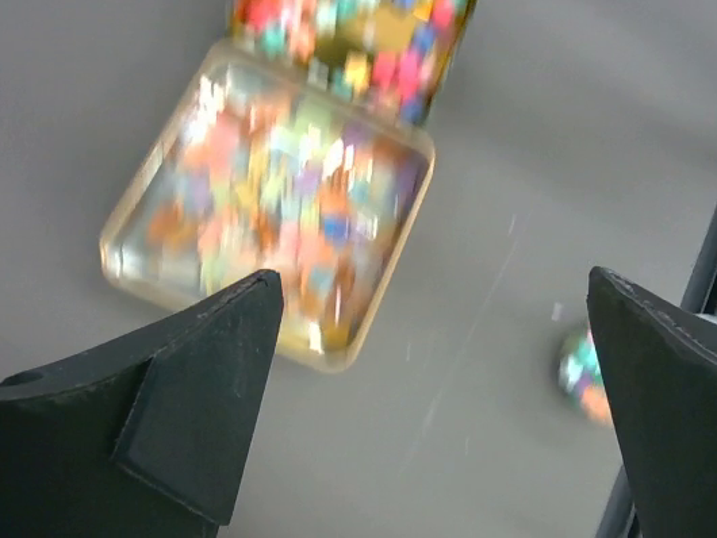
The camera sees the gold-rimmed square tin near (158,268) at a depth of 39 cm.
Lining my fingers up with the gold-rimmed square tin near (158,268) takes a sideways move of 20 cm to the left.
